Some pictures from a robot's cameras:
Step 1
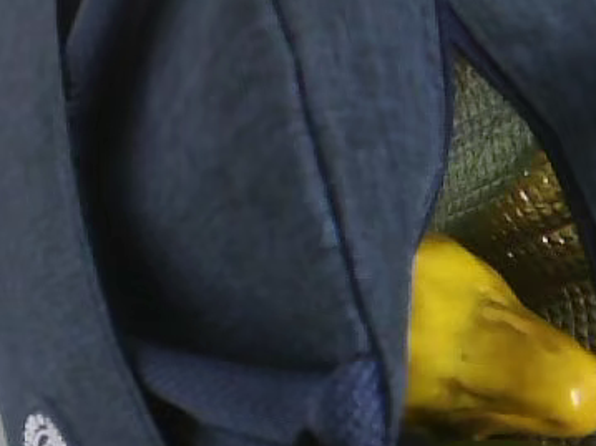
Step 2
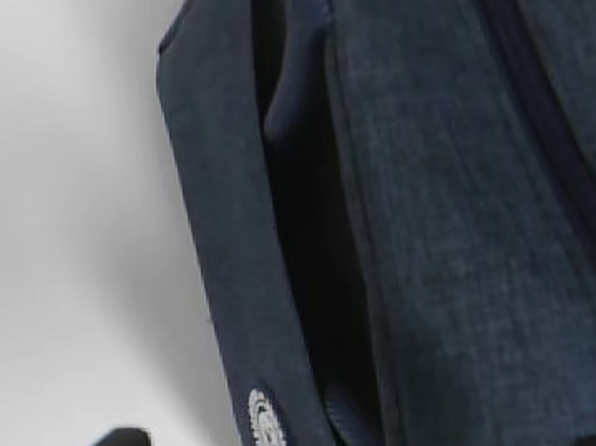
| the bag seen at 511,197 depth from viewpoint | 5 in |
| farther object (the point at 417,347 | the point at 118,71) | the point at 118,71 |
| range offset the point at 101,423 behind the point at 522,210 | 7 in |
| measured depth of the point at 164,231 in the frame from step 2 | 13 in |
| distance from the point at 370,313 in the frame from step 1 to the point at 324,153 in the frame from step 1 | 1 in |
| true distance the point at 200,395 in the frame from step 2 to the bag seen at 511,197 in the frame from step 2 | 8 in |
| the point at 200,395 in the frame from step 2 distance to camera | 12 in |
